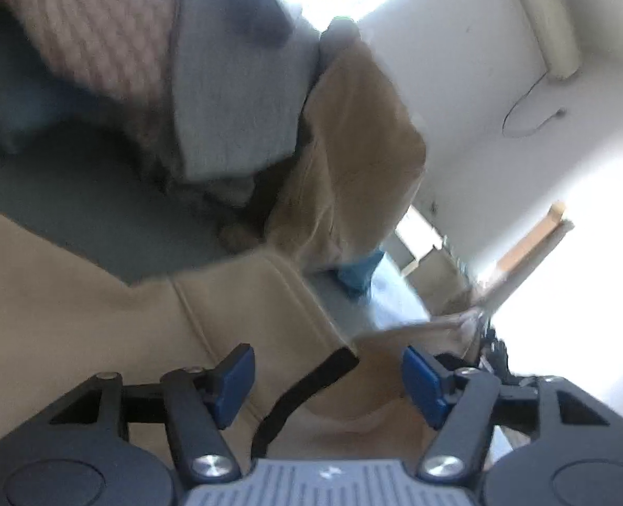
The depth at point (x=318, y=383) is 18.5 centimetres.
Point (x=348, y=193) sits 35.6 centimetres from the camera.
Measured from the camera, point (x=26, y=379) is 8.8 centimetres away.
The picture puts point (x=488, y=70) at a depth of 217.0 centimetres.
The z-distance from the camera to point (x=488, y=112) is 234.7 centimetres.
Seen from the camera, point (x=230, y=52) lies further off than point (x=164, y=25) by about 3.9 centimetres.
